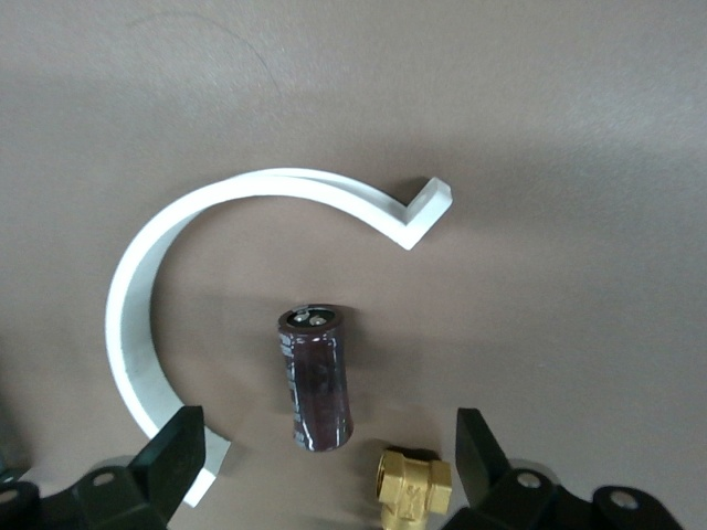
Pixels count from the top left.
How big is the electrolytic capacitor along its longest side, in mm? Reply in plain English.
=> Measured end to end, the electrolytic capacitor is approximately 66 mm.
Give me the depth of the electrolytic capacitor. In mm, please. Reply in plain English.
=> The electrolytic capacitor appears at a camera distance of 184 mm.
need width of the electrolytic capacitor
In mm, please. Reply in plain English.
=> The width of the electrolytic capacitor is 24 mm.
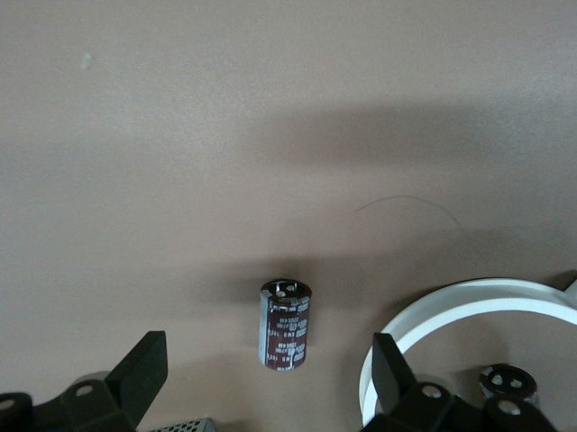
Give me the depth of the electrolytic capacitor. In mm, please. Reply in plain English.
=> The electrolytic capacitor appears at a camera distance of 197 mm.
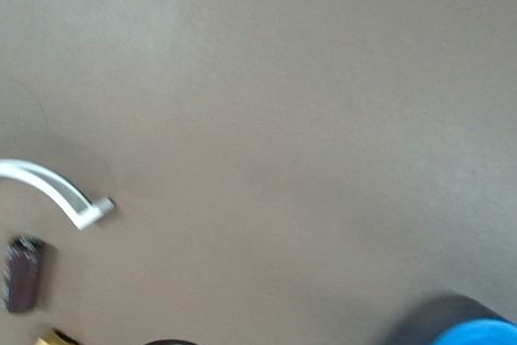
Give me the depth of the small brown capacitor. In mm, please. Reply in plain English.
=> The small brown capacitor appears at a camera distance of 353 mm.
